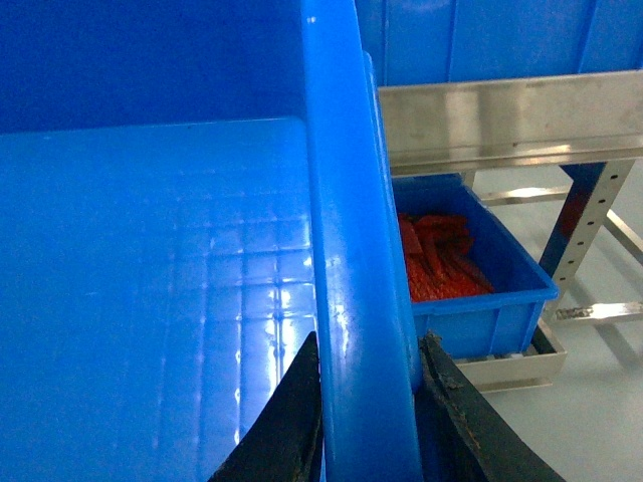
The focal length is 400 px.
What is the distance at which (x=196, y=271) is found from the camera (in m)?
0.244

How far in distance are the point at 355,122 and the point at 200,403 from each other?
183 mm

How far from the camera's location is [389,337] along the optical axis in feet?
0.254

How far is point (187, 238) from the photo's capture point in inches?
9.83

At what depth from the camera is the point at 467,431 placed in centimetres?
6.7

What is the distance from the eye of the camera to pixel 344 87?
9.9 cm

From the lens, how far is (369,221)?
3.34 inches

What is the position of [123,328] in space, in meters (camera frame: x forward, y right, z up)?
(0.237, -0.122, -0.047)

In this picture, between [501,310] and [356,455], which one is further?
[501,310]

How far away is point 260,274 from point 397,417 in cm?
18.1

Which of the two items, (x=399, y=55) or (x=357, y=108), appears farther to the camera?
(x=399, y=55)

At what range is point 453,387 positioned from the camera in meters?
0.075

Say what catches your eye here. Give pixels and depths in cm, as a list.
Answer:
- perforated post [582, 229]: 78.3 cm

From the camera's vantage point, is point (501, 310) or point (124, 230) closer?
point (124, 230)

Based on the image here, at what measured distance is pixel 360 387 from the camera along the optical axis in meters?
0.073

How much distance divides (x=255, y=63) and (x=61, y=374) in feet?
0.723

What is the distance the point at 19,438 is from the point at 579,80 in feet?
1.877

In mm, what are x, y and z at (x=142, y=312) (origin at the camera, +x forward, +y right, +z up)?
(236, -110, -38)
